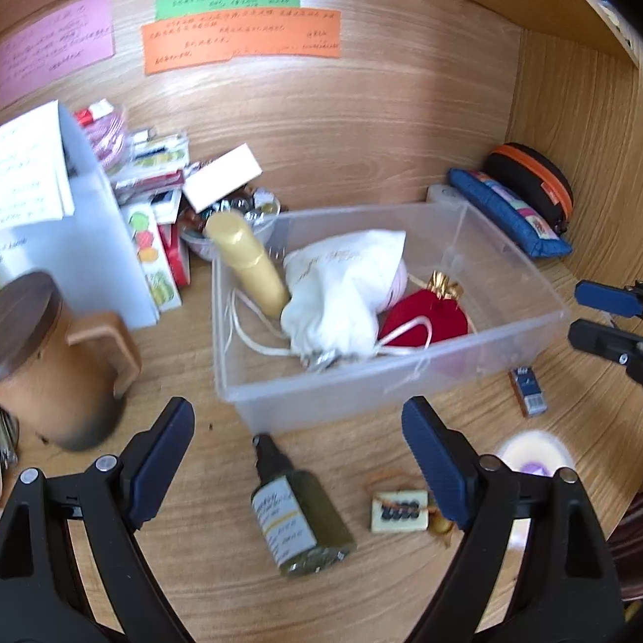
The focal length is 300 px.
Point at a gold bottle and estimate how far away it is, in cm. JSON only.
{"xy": [249, 267], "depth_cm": 20.0}
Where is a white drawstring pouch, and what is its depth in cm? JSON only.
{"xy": [339, 287], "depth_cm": 18.5}
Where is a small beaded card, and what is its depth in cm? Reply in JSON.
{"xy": [399, 509], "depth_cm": 14.5}
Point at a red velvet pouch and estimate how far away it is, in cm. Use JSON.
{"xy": [432, 316], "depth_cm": 23.5}
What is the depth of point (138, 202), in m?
0.206
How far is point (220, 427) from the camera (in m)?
0.203
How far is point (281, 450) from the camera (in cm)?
19.2
